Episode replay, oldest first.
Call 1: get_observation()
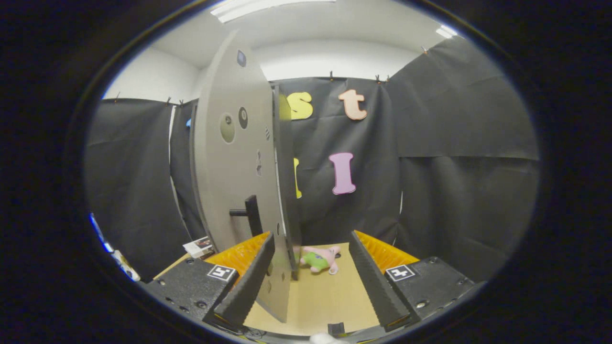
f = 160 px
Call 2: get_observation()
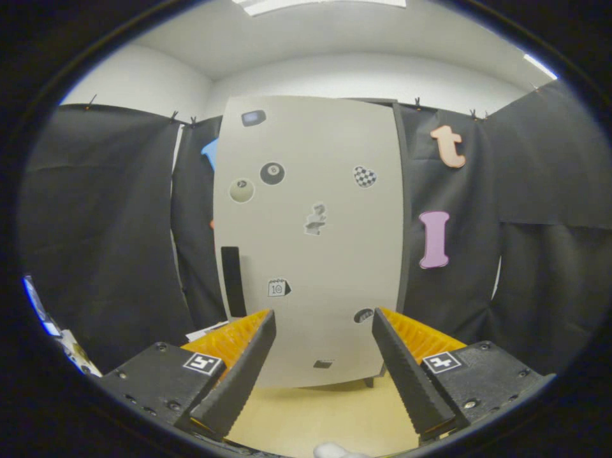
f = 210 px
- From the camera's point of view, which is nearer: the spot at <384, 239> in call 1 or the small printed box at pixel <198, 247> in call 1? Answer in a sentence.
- The small printed box at pixel <198, 247> in call 1 is nearer the lens.
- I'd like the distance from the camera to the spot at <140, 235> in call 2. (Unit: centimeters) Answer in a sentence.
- Its depth is about 80.0 centimetres.
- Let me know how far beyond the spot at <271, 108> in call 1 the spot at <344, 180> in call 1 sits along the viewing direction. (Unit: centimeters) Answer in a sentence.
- I'd say 51.4 centimetres.
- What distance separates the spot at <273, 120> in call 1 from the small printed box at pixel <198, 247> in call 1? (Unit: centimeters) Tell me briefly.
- Close to 88.5 centimetres.
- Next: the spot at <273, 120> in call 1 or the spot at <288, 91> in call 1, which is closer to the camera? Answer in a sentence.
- It looks like the spot at <273, 120> in call 1 is nearer.
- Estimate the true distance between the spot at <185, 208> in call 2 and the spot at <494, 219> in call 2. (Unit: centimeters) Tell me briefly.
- 156.4 centimetres or so.
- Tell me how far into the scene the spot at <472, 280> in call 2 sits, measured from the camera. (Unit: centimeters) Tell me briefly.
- Maybe 73.9 centimetres.
